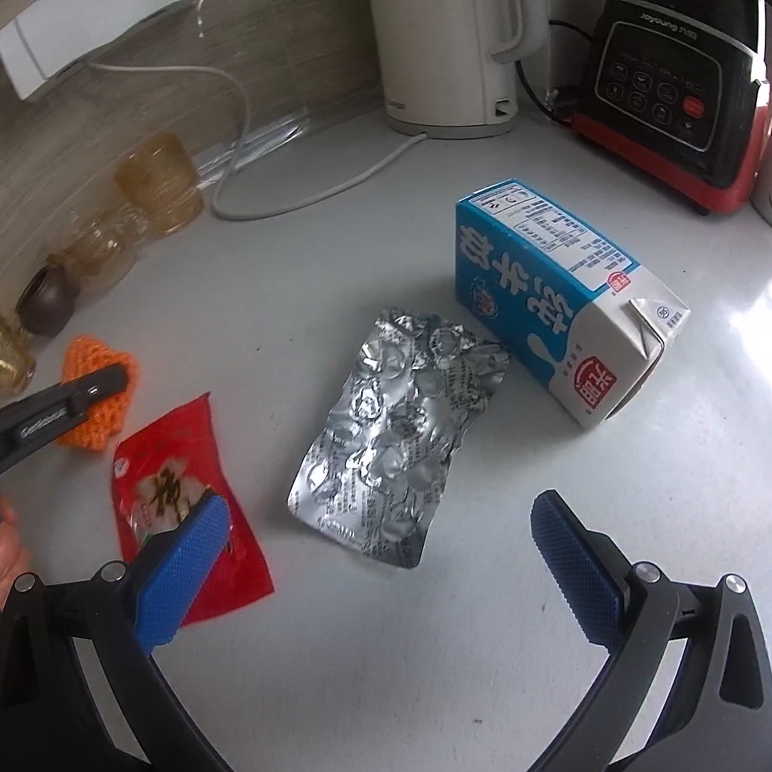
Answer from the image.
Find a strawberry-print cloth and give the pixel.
Not in the image
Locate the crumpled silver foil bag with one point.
(399, 435)
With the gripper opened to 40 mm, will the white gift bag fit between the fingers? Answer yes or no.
Not in this picture
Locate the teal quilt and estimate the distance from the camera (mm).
Not in frame
